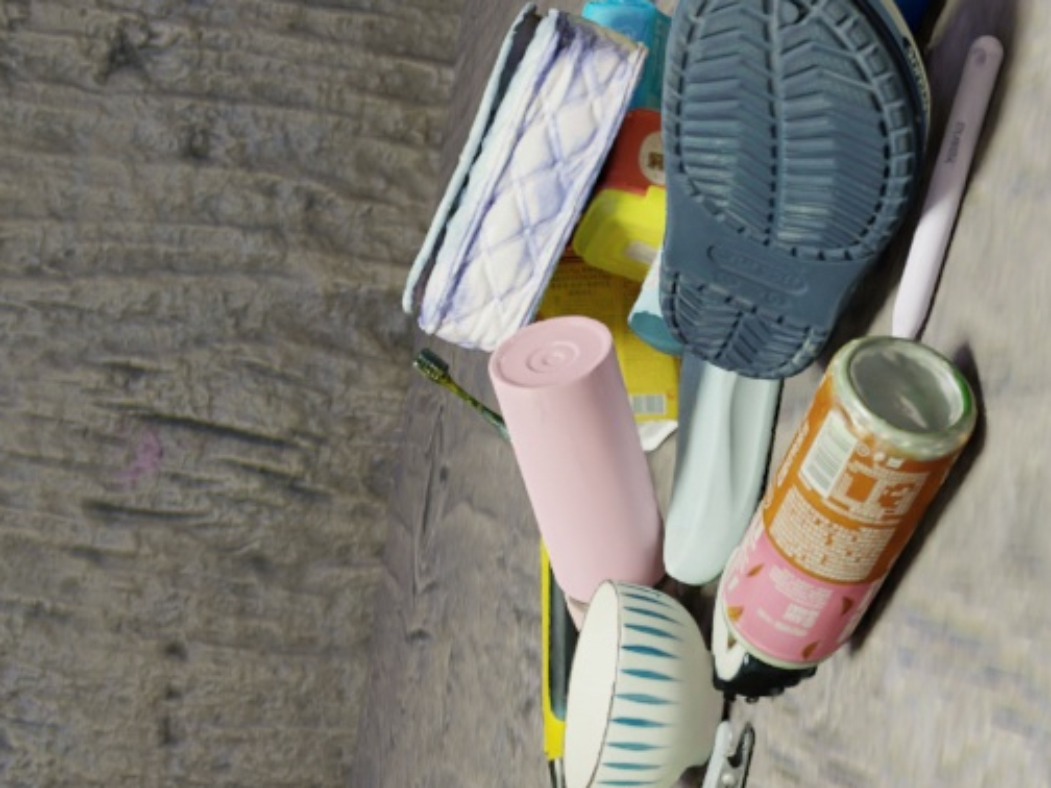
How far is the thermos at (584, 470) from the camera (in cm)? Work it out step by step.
Edges: (541, 320), (618, 583)
Real size across the view: about 14.8 cm
Size in the image = sqrt((618 - 541)^2 + (583 - 320)^2) = 274 px
Focal length: about 1910 px
Distance = focal length * real size / size in the image = 1910 * 14.8 / 274 = 103.2 cm
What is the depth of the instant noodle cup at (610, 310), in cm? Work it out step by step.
Edges: (550, 278), (676, 429)
Real size across the view: about 12.1 cm
Size in the image = sqrt((676 - 550)^2 + (429 - 278)^2) = 197 px
Distance = focal length * real size / size in the image = 1910 * 12.1 / 197 = 117.3 cm
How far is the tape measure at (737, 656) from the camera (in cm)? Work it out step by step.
Edges: (715, 593), (814, 673)
Real size across the view: about 5.8 cm
Size in the image = sqrt((814 - 715)^2 + (673 - 593)^2) = 127 px
Distance = focal length * real size / size in the image = 1910 * 5.8 / 127 = 87.2 cm
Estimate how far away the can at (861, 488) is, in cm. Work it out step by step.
Edges: (901, 337), (725, 683)
Real size across the view: about 15.1 cm
Size in the image = sqrt((901 - 725)^2 + (683 - 337)^2) = 388 px
Distance = focal length * real size / size in the image = 1910 * 15.1 / 388 = 74.3 cm
